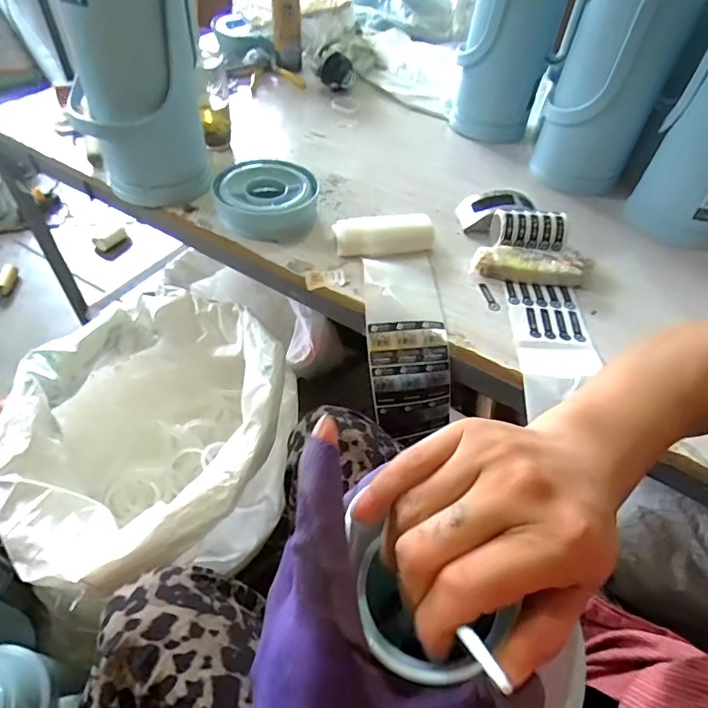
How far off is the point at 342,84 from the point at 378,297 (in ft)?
2.108

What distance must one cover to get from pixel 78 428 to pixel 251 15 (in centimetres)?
97.9

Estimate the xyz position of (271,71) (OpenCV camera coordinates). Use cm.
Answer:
(-19.4, -66.0, 111.5)

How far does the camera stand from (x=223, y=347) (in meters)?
0.694

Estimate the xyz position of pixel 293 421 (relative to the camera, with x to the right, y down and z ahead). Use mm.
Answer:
(-83, 93, 658)

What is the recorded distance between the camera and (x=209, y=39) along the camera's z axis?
1.094 m

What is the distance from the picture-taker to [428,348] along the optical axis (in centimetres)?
59.5

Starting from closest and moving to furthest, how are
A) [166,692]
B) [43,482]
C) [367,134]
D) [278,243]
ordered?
[166,692] < [43,482] < [278,243] < [367,134]

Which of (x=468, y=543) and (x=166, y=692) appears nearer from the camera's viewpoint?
(x=468, y=543)

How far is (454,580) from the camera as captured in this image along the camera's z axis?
173 mm

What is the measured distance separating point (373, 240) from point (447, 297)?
13.0cm

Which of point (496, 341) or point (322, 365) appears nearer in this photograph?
point (496, 341)

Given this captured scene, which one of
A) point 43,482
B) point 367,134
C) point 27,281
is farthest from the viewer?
point 27,281

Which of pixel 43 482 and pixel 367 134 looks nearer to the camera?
pixel 43 482

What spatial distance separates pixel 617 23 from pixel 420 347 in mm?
538

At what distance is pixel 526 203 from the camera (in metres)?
0.752

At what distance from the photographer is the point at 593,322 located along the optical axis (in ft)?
2.053

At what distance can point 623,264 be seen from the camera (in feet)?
2.354

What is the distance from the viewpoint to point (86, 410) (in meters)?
0.730

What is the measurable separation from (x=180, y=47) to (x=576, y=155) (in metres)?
0.658

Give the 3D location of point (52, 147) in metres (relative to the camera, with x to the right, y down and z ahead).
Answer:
(-0.521, -0.356, 0.823)

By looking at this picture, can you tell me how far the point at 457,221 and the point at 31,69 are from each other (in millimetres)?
2355

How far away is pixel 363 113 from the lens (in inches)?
40.18
